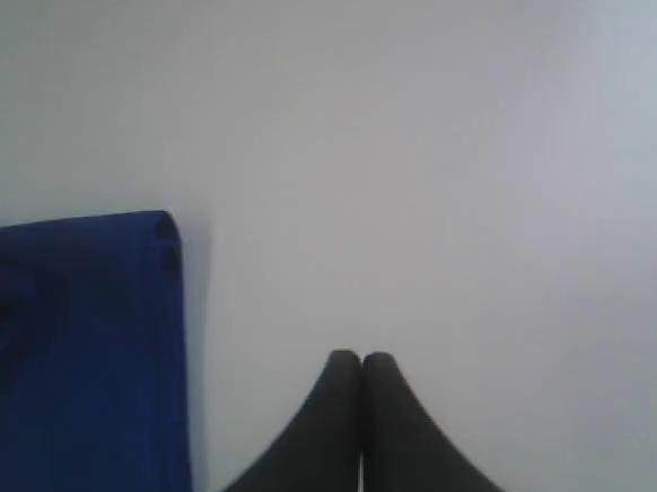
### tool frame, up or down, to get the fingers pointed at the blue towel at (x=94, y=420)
down

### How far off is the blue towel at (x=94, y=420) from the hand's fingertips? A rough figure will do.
16cm

